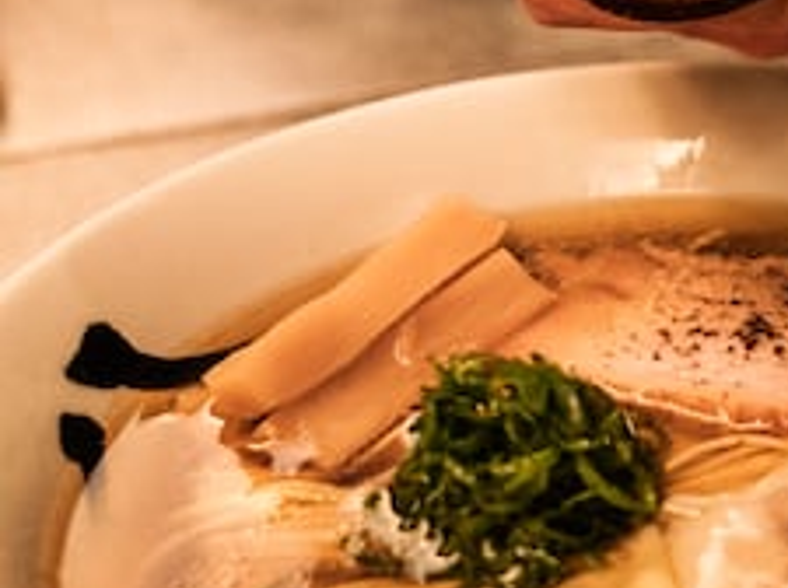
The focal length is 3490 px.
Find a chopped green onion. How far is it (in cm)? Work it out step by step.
Location: (516, 477)
Endpoints: (365, 523), (660, 439)
Size in the image = sqrt((660 - 365)**2 + (523 - 439)**2) = 307 px
Actual size ~ 5.1 cm
Distance = focal length * actual size / size in the image = 3490 * 5.1 / 307 = 58.0 cm
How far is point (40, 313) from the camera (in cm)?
61.6
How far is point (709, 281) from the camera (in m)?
0.68
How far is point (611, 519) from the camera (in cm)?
58.4
